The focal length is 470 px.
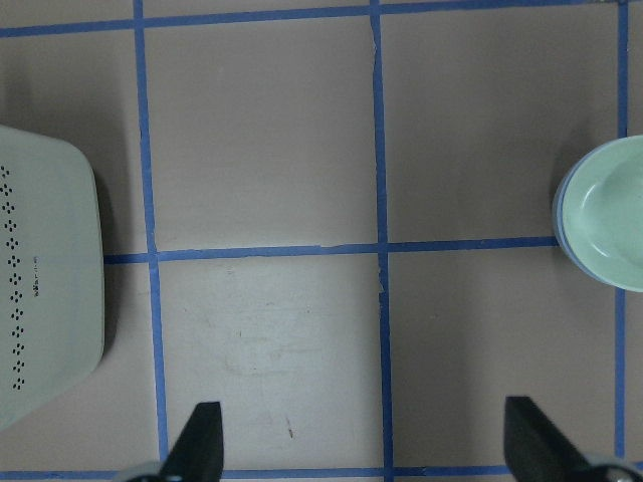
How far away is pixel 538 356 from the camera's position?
482 millimetres

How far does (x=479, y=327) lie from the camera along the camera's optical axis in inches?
18.98

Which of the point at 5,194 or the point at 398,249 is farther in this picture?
the point at 398,249

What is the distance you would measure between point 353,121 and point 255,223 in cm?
14.5

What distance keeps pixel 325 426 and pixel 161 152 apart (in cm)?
33.5

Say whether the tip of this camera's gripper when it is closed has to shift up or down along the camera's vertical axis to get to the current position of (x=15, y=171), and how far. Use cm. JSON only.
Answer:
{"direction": "up", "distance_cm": 11.3}

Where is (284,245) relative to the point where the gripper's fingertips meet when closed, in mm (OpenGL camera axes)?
(-53, 55, -324)

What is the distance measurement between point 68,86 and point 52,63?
0.029m

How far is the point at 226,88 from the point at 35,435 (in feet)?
1.404

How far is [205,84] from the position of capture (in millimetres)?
476

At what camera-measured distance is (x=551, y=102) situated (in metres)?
0.466

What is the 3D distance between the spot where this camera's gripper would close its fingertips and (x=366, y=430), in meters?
0.362

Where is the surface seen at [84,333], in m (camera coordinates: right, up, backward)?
(-0.227, -0.086, -0.441)

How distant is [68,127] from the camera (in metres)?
0.484

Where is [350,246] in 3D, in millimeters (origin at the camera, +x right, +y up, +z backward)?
(27, -4, -482)

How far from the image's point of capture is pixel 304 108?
474 millimetres

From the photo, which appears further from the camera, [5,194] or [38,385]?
[38,385]

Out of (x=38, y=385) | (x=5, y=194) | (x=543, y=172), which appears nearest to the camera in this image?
(x=5, y=194)

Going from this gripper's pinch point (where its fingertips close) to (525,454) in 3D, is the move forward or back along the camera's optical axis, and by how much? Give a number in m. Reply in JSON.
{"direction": "back", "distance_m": 0.031}

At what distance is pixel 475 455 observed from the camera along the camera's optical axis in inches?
19.32

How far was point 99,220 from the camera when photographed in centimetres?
47.2

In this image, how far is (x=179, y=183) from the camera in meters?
0.484

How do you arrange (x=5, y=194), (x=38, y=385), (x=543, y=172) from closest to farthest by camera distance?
1. (x=5, y=194)
2. (x=38, y=385)
3. (x=543, y=172)

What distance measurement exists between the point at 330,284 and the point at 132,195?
0.227 m

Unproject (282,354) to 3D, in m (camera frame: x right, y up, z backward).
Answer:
(-0.044, -0.118, -0.492)

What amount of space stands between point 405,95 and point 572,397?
1.167 ft
